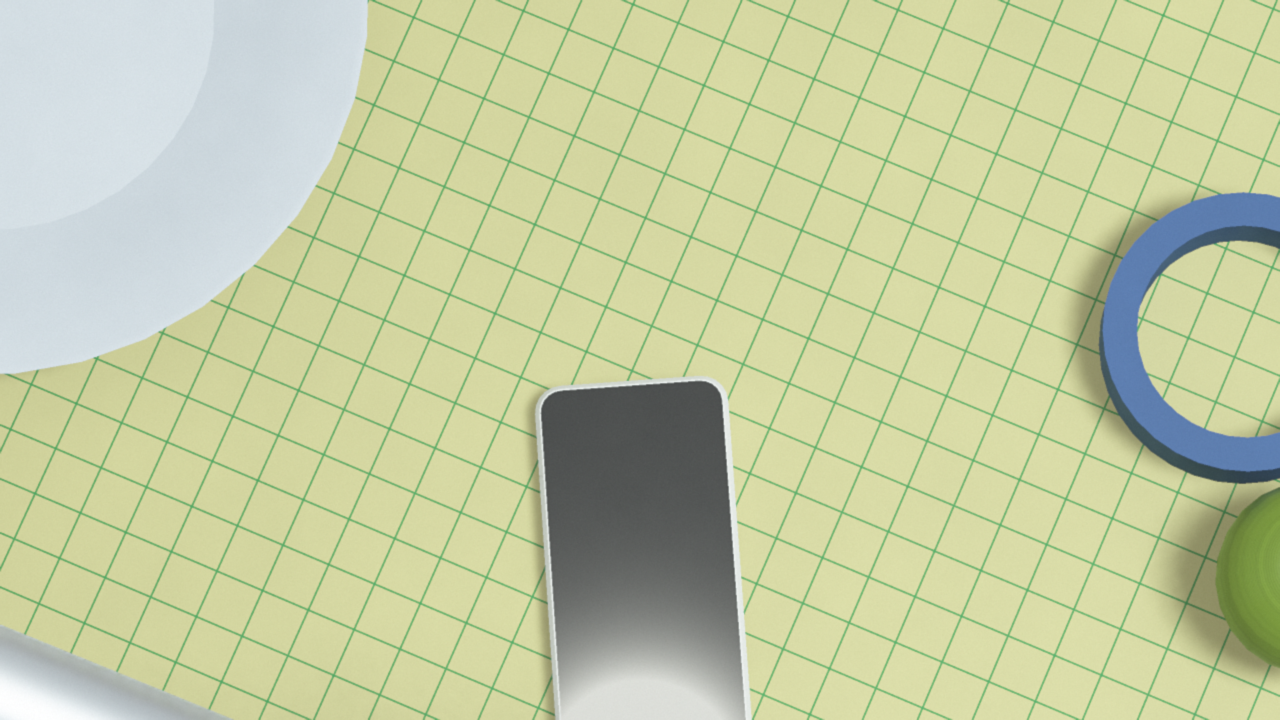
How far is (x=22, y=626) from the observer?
200.8 cm

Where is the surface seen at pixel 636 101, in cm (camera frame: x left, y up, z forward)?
(0.1, 9.3, 204.3)

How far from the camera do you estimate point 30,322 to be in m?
2.013

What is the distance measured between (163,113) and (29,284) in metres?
0.079

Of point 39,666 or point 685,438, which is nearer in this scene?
point 39,666

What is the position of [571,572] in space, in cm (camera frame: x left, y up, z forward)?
(2.4, -7.5, 200.0)

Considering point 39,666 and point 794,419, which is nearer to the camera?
point 39,666

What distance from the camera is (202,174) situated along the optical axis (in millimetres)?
2031

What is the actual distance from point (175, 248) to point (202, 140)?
43 millimetres

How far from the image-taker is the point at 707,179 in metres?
2.036

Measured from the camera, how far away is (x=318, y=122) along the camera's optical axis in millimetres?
2022

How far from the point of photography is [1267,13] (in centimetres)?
204.5

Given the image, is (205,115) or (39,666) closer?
(39,666)

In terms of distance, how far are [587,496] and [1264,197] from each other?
261mm

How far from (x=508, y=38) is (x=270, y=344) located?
0.140 metres

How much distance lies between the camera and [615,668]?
6.537 ft

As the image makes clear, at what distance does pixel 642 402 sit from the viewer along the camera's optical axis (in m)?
2.012

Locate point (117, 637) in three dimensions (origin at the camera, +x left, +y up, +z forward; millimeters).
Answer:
(184, -98, 2007)

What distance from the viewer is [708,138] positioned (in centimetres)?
204.0

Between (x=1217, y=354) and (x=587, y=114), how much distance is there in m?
0.241

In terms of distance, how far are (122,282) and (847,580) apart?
277 millimetres
